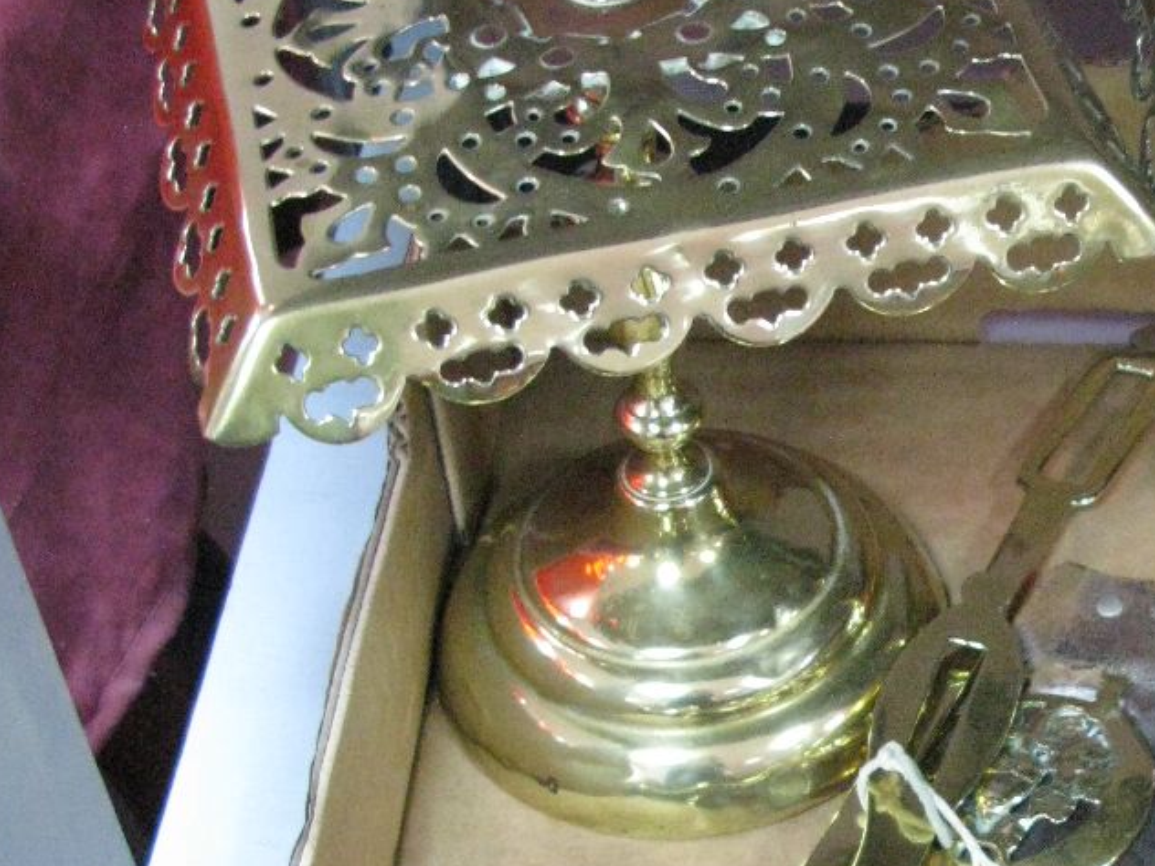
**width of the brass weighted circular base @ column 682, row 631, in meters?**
Looks like 0.135m.

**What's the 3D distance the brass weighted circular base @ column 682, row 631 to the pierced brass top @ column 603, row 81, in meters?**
Straight line: 0.172m.

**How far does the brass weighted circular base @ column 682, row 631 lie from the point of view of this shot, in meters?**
1.023m from the camera.

